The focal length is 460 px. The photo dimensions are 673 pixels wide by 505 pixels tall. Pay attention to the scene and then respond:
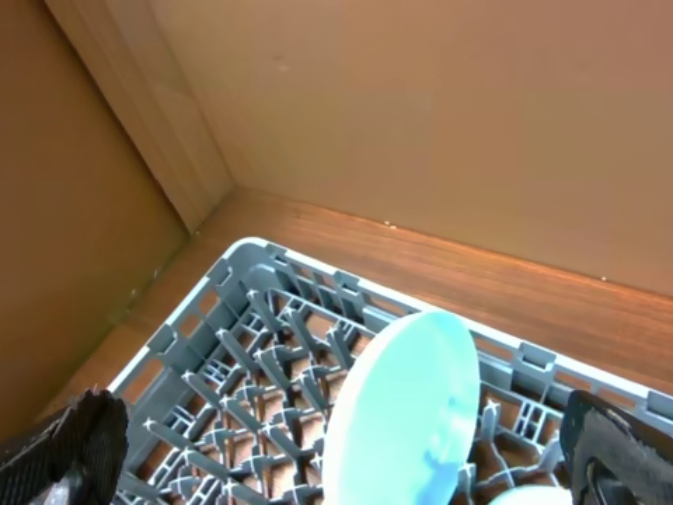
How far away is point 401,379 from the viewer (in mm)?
329

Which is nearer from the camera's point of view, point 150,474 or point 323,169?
point 150,474

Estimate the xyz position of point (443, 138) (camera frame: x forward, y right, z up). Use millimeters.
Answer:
(470, 111, 118)

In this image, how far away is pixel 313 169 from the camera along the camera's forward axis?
627mm

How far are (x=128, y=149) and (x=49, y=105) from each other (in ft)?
0.349

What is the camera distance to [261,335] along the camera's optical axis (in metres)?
0.545

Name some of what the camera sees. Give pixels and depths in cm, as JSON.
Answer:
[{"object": "blue plate", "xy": [407, 400], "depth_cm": 34.5}]

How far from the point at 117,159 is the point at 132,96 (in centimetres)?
8.4

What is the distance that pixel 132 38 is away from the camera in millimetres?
556

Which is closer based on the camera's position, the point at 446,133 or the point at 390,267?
the point at 446,133

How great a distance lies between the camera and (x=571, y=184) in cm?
43.5

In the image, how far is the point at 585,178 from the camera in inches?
16.59

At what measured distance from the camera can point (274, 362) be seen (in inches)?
19.20

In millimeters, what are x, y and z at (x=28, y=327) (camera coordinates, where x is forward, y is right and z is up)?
(555, -374, -91)

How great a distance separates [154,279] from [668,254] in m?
0.642

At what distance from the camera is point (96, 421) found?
0.086 meters

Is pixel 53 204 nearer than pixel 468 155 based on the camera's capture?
No

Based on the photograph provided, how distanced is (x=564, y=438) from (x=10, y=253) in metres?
0.597
